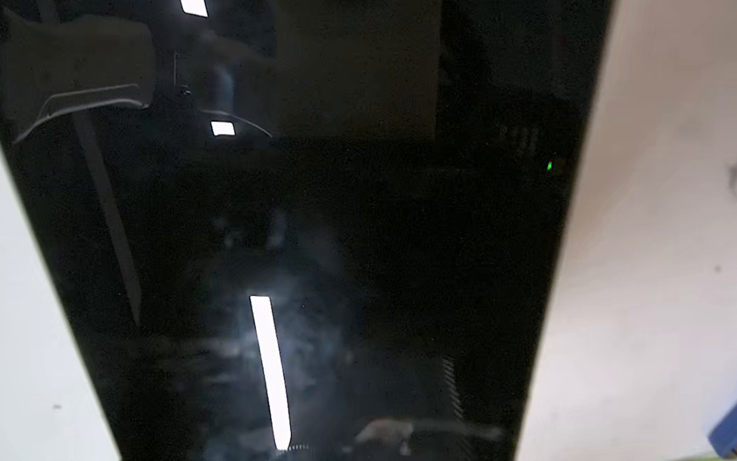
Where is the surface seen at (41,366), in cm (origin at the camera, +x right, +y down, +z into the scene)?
(-7.5, 2.9, 10.0)

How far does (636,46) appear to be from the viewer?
80mm

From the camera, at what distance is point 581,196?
0.100 m

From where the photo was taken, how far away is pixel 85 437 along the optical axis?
121mm

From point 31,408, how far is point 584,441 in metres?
0.181

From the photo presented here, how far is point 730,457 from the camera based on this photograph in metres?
0.202

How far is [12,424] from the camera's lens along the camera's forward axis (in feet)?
0.368

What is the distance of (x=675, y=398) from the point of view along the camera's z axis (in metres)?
0.172

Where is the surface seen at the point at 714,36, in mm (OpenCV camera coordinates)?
(55, -30, 83)

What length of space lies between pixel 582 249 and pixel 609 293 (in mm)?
21

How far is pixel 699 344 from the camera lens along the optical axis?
0.151 meters

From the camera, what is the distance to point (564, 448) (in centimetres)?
18.5

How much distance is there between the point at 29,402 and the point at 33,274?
44mm

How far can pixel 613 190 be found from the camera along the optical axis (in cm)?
10.1

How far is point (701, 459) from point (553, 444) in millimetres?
84

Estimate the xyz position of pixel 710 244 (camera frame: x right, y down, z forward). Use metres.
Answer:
(0.079, 0.003, 0.119)
